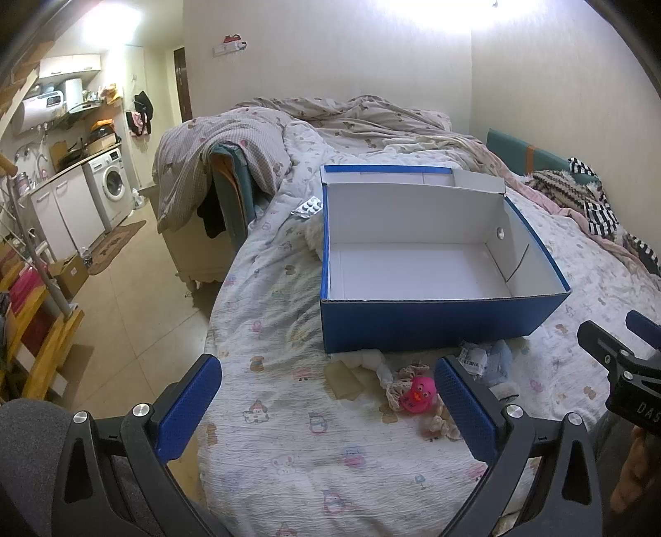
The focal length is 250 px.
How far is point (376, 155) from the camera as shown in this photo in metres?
1.05

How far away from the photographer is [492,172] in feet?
3.12

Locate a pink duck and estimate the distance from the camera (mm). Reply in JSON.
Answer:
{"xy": [419, 395], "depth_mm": 237}

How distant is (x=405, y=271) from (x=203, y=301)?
0.98m

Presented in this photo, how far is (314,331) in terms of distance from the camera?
1.144 feet

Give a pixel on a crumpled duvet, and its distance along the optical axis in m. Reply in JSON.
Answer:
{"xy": [351, 119], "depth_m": 1.323}

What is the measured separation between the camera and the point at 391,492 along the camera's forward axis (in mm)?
180

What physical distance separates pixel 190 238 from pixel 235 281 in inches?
24.21

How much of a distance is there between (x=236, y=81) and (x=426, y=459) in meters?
1.96

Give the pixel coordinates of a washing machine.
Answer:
(110, 186)

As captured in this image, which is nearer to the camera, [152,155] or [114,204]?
[114,204]

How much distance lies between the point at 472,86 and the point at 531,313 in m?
2.03

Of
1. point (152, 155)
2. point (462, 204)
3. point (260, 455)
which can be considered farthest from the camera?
point (152, 155)

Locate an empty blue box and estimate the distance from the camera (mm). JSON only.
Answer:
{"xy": [434, 326], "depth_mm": 263}

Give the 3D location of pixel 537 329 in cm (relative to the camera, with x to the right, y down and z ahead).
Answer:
(35.7, 8.3, 31.8)

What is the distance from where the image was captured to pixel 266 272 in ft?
1.43

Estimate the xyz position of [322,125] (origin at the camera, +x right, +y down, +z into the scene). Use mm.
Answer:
(-35, -982, 1392)

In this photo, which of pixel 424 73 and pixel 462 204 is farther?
pixel 424 73

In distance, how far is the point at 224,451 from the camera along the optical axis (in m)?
0.21

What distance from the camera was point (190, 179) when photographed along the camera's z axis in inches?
22.67

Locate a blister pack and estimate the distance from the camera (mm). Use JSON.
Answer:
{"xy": [307, 206], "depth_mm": 655}

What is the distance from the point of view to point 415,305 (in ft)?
0.76
